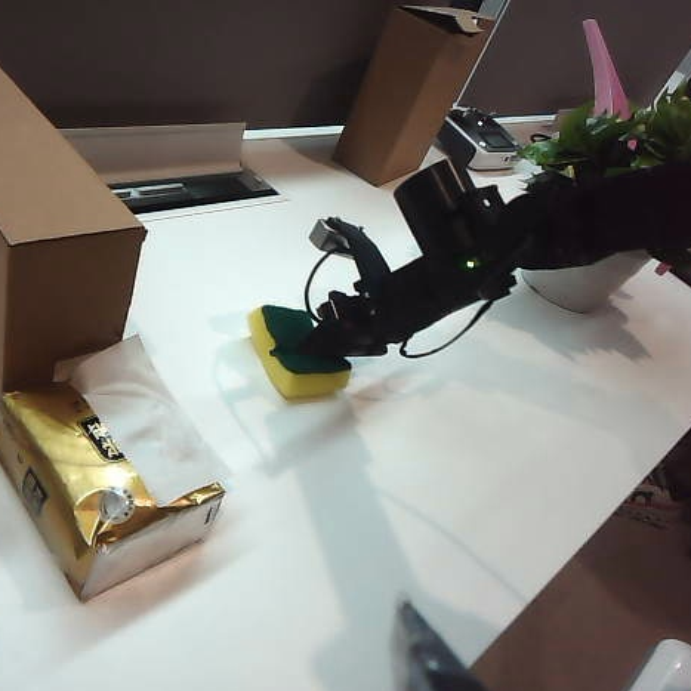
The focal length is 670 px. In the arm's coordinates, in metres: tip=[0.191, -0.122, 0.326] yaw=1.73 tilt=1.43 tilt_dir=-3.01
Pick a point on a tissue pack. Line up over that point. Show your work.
Tissue pack: pixel (99, 518)
Where the gripper would land: below the image
Error right in the image ≈ -0.026 m
Error up in the image ≈ 0.207 m
Image right, in the arm's axes = (cos(yaw), sin(yaw)) = (cos(1.73), sin(1.73)) = (-0.159, 0.987)
Image up, in the arm's axes = (-sin(yaw), cos(yaw)) = (-0.987, -0.159)
Move = error right × image right + error up × image up = -0.026 × (-0.159, 0.987) + 0.207 × (-0.987, -0.159) = (-0.200, -0.059) m
Target = tip + move = (0.191, -0.122) + (-0.200, -0.059) = (-0.009, -0.181) m
Length of the move = √((-0.200)² + (-0.059)²) = 0.209 m
Already lined up (within 0.02 m)? 0.209 ≥ 0.02, so no
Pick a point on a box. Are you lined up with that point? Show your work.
Box: pixel (14, 247)
Where the gripper would land: below the image
Error right in the image ≈ -0.103 m
Error up in the image ≈ 0.287 m
Image right, in the arm's axes = (cos(yaw), sin(yaw)) = (cos(1.73), sin(1.73)) = (-0.159, 0.987)
Image up, in the arm's axes = (-sin(yaw), cos(yaw)) = (-0.987, -0.159)
Move = error right × image right + error up × image up = -0.103 × (-0.159, 0.987) + 0.287 × (-0.987, -0.159) = (-0.267, -0.147) m
Target = tip + move = (0.191, -0.122) + (-0.267, -0.147) = (-0.076, -0.269) m
Length of the move = √((-0.267)² + (-0.147)²) = 0.305 m
Lined up (within 0.02 m)? 0.305 ≥ 0.02, so no
